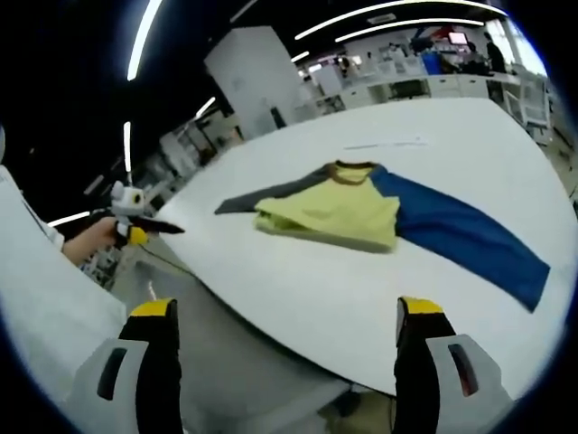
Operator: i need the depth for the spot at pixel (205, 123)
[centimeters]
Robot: 407.8 centimeters
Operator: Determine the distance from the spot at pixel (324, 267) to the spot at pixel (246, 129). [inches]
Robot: 138.9 inches
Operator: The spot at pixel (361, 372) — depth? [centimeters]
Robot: 15.1 centimeters
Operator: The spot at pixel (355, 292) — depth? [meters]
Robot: 0.239 meters
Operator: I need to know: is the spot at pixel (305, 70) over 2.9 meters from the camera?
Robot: yep
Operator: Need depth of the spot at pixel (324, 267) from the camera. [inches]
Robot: 11.8 inches
